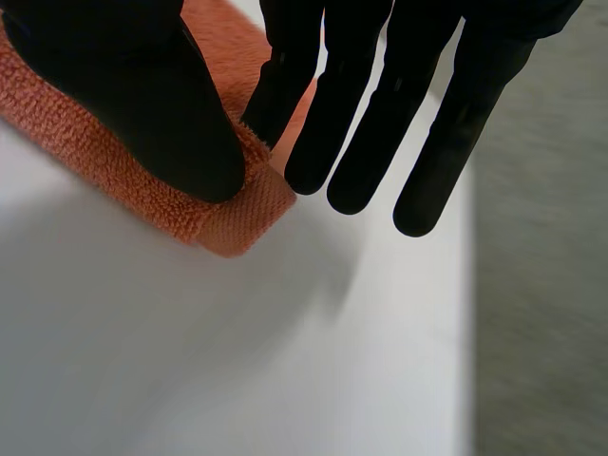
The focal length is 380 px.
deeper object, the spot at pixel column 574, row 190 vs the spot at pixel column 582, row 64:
spot at pixel column 574, row 190
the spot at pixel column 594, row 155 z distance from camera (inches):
21.7
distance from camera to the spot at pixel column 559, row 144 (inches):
22.0
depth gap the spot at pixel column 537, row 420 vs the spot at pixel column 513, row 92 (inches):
10.4
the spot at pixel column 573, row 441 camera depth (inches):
31.7
